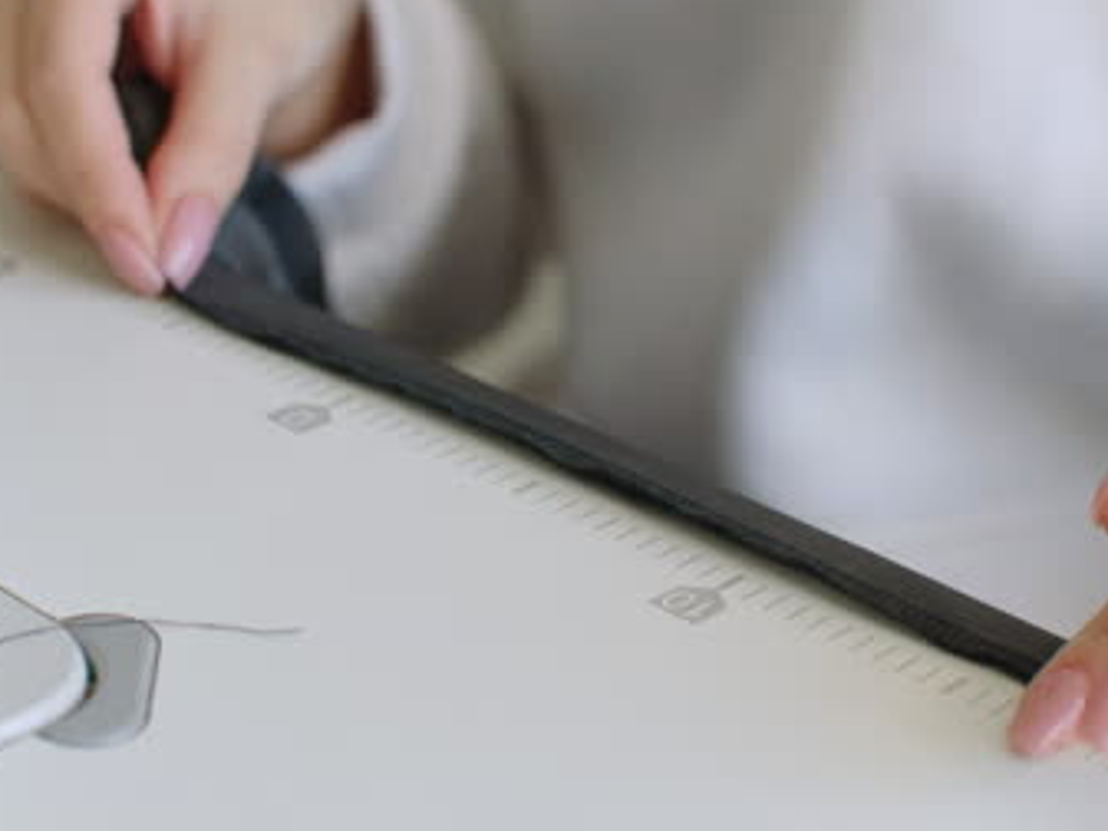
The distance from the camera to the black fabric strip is 612 mm.
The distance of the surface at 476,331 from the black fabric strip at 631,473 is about 269 mm.
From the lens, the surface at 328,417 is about 650 mm away.
